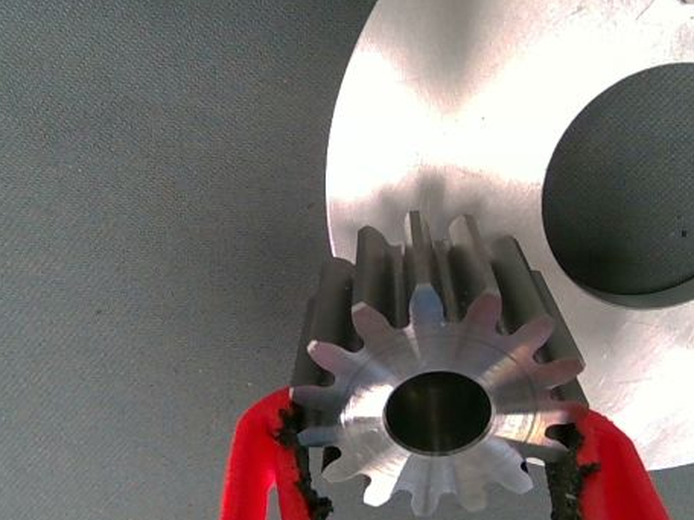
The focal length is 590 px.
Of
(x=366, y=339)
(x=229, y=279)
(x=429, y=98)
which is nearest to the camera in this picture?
(x=366, y=339)

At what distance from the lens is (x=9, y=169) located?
119 mm

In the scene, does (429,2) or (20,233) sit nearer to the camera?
(429,2)

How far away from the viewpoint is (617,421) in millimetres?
130

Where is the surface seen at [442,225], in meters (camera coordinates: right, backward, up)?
(0.019, -0.115, 0.007)

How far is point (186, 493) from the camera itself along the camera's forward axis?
145 millimetres

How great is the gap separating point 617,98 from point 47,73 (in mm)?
109

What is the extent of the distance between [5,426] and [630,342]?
0.468 feet

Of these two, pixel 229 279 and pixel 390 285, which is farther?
pixel 229 279

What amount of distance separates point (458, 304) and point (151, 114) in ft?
0.23

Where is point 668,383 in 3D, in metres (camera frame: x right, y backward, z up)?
(0.071, -0.127, -0.027)

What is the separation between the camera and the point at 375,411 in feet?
0.28

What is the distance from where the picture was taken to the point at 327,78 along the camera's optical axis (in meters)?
0.11

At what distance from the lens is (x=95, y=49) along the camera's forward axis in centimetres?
11.2

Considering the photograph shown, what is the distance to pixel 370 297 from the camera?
0.08 metres

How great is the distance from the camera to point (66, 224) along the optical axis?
12.3cm

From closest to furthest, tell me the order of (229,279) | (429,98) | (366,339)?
1. (366,339)
2. (429,98)
3. (229,279)

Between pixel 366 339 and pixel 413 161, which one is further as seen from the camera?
pixel 413 161

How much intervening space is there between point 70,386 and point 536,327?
0.11 metres

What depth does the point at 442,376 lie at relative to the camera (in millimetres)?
87

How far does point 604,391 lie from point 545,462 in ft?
0.15

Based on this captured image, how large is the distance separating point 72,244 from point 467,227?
81 mm

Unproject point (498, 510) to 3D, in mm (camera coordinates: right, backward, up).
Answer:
(38, -147, -64)
